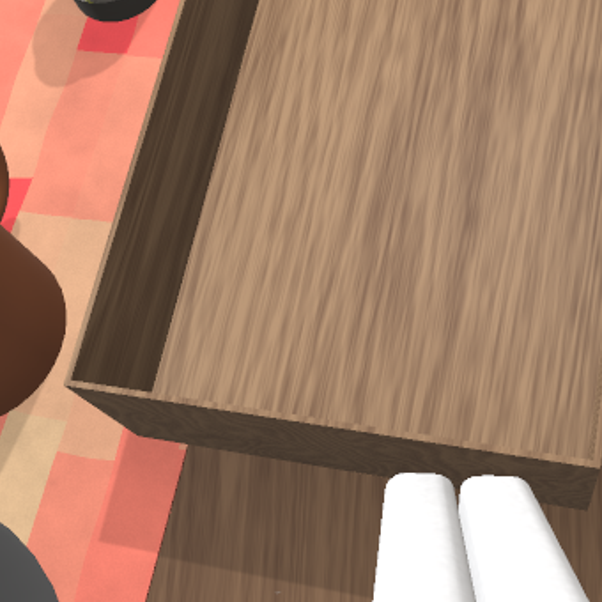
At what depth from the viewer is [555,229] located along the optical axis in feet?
1.33

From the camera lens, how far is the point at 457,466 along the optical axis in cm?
33.8

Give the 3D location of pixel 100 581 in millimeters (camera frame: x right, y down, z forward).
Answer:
(-82, 115, 394)

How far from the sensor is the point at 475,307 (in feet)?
1.31

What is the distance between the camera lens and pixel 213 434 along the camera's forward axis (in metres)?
0.38

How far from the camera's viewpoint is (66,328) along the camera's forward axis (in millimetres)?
443

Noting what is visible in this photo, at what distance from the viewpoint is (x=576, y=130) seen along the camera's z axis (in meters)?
0.42

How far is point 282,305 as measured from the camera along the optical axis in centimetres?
42.0

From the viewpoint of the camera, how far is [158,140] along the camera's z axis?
0.40 meters
